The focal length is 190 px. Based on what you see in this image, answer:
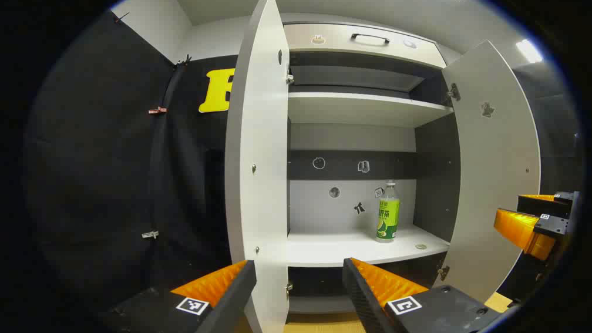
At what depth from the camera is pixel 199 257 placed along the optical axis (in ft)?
2.629

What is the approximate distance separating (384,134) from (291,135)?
36.2 centimetres

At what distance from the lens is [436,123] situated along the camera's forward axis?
49.0cm

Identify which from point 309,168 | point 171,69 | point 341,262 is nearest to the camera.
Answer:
point 341,262

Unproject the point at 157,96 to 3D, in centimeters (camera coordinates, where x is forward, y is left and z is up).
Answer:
(72.3, 72.6, 42.9)

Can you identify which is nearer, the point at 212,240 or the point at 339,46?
the point at 339,46

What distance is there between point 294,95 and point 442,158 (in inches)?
19.60

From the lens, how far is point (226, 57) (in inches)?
34.00

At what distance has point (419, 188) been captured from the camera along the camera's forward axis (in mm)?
619

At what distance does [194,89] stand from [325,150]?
791 millimetres

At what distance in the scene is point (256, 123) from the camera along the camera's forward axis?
0.620 feet

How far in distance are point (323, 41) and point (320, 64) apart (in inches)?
3.68

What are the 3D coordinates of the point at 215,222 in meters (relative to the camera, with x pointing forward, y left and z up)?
(0.817, 0.395, -0.304)

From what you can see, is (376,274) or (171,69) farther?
(171,69)

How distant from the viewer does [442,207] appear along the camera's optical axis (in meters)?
0.448

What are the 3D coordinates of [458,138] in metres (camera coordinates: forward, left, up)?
(0.373, -0.454, 0.096)

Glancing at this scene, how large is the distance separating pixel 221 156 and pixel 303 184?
0.431 metres

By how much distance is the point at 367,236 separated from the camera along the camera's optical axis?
55.7 centimetres

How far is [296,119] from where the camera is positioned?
2.081 feet

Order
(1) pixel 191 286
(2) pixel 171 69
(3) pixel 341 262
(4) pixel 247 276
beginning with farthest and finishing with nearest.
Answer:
(2) pixel 171 69, (3) pixel 341 262, (4) pixel 247 276, (1) pixel 191 286

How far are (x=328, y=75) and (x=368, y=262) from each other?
2.155ft

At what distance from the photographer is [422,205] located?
577 millimetres

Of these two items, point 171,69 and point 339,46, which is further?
point 171,69
